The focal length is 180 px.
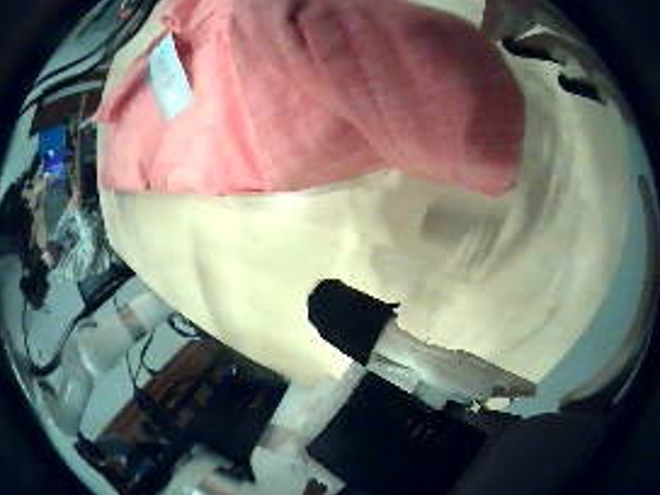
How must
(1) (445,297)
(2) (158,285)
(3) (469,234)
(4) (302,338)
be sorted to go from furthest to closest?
(2) (158,285)
(4) (302,338)
(1) (445,297)
(3) (469,234)

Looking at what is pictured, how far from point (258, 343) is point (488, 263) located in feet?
0.974

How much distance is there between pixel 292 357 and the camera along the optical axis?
23.2 centimetres

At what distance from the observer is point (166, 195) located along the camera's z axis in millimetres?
190

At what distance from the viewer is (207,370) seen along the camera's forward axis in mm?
317

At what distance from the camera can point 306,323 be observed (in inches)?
7.62

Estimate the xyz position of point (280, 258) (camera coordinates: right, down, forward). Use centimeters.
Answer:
(-4.7, 1.0, 17.0)

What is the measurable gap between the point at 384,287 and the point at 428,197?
0.260ft

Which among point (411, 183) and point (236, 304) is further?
point (236, 304)

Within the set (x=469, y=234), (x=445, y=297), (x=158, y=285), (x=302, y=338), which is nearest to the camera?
(x=469, y=234)

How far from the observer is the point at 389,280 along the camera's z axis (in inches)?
5.76

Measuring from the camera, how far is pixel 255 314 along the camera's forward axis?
21.6cm

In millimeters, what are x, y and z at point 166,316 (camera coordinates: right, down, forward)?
(-436, 186, 361)

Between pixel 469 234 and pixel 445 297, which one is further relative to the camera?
pixel 445 297

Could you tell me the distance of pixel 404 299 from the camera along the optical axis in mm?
149

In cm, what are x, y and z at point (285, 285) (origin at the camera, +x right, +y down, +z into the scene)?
(-4.5, 3.8, 18.1)

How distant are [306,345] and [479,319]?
0.193 m

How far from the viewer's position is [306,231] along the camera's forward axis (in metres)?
0.151

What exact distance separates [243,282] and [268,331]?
7.7 cm

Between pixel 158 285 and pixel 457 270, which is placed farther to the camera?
pixel 158 285

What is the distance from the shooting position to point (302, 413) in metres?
0.222

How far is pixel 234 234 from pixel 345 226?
11.7 cm
